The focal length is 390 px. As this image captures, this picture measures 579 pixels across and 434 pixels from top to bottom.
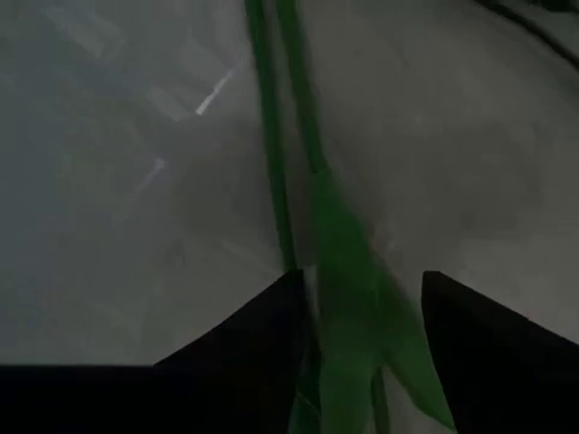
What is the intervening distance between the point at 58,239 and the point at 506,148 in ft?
0.407

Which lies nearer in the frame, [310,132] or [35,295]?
[310,132]

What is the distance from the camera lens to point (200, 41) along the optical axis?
0.310 ft

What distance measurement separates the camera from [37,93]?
104 millimetres

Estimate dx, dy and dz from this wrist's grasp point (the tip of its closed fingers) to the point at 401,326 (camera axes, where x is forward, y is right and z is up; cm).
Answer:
(1.3, 1.3, -1.5)

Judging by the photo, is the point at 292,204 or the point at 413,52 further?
the point at 292,204

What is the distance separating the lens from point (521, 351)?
0.195ft

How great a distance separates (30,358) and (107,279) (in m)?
0.044

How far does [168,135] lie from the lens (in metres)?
0.103

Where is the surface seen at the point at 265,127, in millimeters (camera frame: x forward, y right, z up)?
(101, -6, 23)

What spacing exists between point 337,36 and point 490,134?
44mm

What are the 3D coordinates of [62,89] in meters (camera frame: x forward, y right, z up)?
(0.103, -0.056, 0.031)

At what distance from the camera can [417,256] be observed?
10.9cm

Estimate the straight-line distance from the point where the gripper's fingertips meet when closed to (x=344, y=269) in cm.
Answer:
1.1

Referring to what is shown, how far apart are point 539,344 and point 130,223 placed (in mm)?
102

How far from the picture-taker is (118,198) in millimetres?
111

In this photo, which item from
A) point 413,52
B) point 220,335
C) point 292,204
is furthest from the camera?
point 292,204

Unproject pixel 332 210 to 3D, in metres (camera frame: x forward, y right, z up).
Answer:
(0.111, 0.012, 0.002)

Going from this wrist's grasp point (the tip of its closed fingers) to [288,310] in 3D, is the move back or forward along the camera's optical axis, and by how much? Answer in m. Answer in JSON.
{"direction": "back", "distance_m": 0.026}

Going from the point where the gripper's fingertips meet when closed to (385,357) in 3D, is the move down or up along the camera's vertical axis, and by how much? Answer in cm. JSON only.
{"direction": "down", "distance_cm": 2.6}

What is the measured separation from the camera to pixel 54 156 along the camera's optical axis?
0.360ft

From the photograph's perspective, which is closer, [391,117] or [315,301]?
[391,117]

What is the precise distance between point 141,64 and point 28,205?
53mm

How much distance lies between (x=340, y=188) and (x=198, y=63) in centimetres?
4.7

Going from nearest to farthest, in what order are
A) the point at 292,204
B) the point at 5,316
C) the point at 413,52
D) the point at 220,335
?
the point at 220,335, the point at 413,52, the point at 292,204, the point at 5,316

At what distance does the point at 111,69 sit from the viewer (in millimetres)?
100

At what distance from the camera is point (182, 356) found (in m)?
0.063
